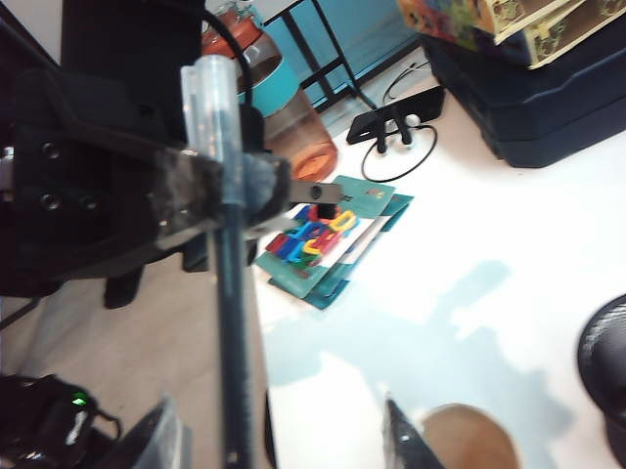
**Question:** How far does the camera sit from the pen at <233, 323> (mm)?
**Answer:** Roughly 94mm

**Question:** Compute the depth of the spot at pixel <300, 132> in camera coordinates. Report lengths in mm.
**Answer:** Roughly 683mm

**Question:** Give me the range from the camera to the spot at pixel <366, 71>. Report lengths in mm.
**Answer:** Roughly 2983mm

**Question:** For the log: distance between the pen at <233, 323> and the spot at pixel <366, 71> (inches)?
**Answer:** Roughly 122.4in

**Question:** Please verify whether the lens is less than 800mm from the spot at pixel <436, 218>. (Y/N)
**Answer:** Y

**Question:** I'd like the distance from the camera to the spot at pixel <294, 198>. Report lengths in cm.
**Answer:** Roughly 20.0cm

